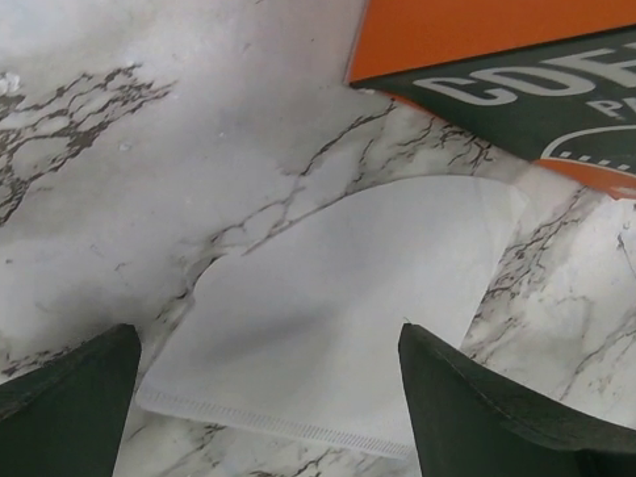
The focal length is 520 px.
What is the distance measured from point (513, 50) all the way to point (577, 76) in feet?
0.078

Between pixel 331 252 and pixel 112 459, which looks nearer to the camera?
pixel 112 459

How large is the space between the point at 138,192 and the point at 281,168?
1.67 inches

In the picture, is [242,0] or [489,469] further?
[242,0]

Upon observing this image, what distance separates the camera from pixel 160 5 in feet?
0.433

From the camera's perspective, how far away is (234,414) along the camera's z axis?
171mm

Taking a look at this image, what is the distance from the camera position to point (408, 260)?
18.4 centimetres

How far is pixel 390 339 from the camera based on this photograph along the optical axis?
0.191 metres

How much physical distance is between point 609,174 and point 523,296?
0.059m

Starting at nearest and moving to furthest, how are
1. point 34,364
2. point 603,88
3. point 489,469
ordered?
point 489,469 → point 603,88 → point 34,364

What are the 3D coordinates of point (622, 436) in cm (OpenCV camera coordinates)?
(4.1, 2.7, 7.0)

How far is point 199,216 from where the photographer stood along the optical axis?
0.491 feet

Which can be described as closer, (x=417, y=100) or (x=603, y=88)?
(x=603, y=88)

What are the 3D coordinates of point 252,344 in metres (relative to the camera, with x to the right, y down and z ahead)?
(-0.022, 0.035, 0.167)

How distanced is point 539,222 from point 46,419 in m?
0.185

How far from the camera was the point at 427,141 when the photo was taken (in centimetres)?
17.6

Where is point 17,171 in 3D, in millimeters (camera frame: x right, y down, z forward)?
(-76, -17, 127)

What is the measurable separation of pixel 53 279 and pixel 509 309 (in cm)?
17.0

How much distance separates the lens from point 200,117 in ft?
0.469

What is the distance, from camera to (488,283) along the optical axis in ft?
0.670

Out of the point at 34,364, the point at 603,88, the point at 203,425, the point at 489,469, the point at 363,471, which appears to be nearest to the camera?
the point at 489,469

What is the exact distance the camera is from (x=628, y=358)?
0.845 ft
